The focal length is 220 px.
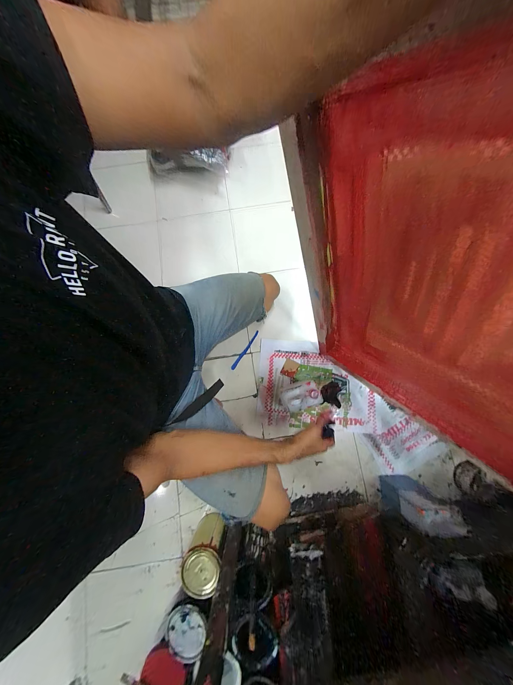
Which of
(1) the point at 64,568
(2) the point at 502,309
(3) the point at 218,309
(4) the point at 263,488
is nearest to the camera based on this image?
(1) the point at 64,568

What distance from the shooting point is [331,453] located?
0.712 metres

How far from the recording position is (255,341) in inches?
31.04

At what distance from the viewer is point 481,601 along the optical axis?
17.32 inches

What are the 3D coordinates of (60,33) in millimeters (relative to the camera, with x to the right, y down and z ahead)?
(-125, -198, 139)

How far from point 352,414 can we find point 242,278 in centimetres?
57.2

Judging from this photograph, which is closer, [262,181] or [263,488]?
[263,488]

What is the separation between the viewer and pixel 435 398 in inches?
19.08

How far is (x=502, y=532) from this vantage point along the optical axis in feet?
1.834

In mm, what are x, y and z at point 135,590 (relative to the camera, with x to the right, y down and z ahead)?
(-356, 728, 637)

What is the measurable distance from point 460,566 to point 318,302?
69.6 cm

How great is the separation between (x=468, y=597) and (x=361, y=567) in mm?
200

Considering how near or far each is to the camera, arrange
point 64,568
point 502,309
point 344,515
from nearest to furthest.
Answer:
point 64,568 → point 502,309 → point 344,515

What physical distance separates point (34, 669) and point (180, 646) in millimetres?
518

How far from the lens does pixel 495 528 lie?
22.46 inches

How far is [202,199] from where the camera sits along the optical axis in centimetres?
89.5

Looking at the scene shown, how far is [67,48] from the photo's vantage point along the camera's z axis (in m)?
0.142

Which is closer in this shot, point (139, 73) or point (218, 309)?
point (139, 73)

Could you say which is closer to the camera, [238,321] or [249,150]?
[238,321]

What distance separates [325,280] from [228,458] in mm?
444

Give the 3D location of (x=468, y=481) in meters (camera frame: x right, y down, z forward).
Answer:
(0.652, 0.427, 0.668)

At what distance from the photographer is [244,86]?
0.181m

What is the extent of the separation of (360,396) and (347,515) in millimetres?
356
